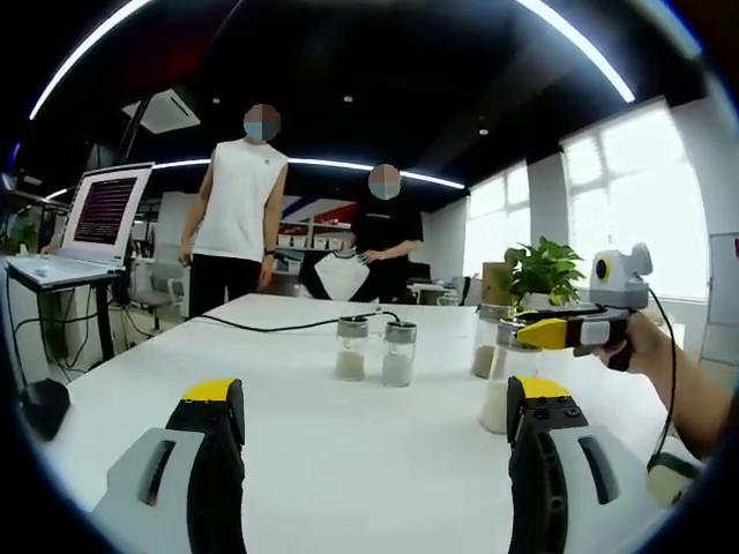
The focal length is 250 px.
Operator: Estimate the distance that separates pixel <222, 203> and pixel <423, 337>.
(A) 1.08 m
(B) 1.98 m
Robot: (A)
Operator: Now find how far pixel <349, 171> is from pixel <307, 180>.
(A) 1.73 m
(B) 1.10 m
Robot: (B)
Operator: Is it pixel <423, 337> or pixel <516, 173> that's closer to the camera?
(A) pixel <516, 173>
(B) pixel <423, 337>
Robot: (B)
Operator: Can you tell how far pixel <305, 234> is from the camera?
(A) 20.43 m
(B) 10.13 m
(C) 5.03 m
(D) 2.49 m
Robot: (C)
